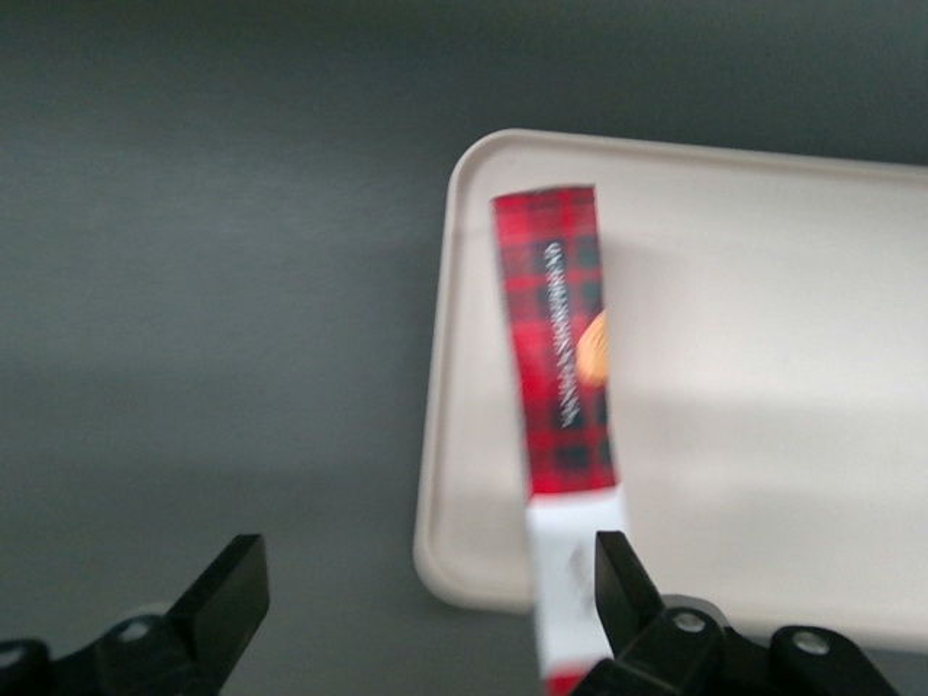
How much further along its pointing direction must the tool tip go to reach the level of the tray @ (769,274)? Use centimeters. About 17.0 centimeters.
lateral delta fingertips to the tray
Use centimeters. Right: 18.5 centimeters.
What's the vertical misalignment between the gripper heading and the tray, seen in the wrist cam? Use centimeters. Up: 7.1 centimeters.
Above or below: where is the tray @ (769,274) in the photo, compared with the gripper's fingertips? Above.
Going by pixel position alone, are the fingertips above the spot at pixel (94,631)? Yes.
